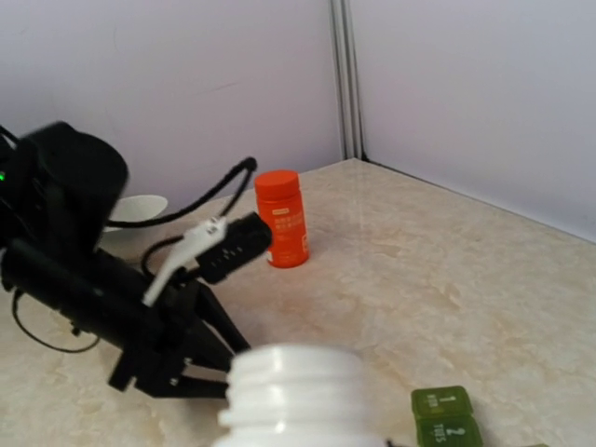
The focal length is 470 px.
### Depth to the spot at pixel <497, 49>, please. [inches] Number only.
23.6

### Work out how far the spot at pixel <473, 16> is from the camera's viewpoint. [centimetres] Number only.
61.3

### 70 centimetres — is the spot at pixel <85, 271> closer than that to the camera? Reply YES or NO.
YES

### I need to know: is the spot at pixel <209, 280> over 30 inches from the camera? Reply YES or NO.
NO

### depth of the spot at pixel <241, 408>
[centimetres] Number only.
7.6

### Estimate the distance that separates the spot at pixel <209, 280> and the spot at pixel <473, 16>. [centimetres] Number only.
54.2

